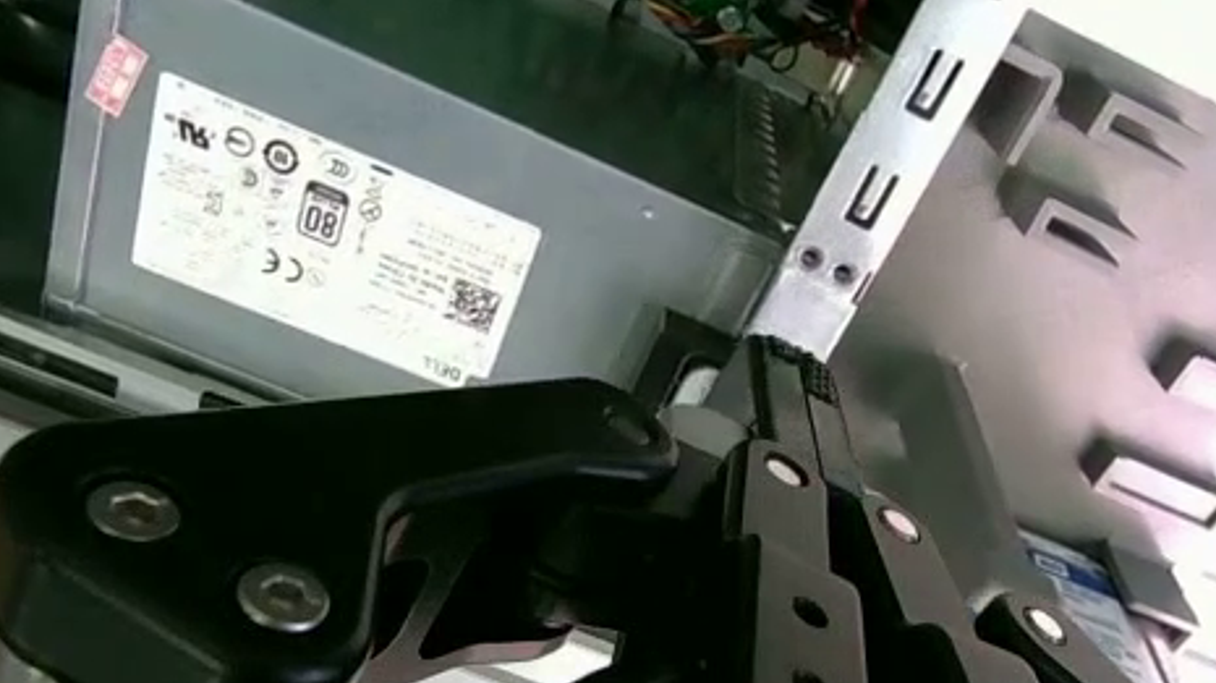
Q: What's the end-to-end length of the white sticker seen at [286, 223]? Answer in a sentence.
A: I'd guess 7.7cm.
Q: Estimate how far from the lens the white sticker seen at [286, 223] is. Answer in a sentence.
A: I'd estimate 20.9cm.
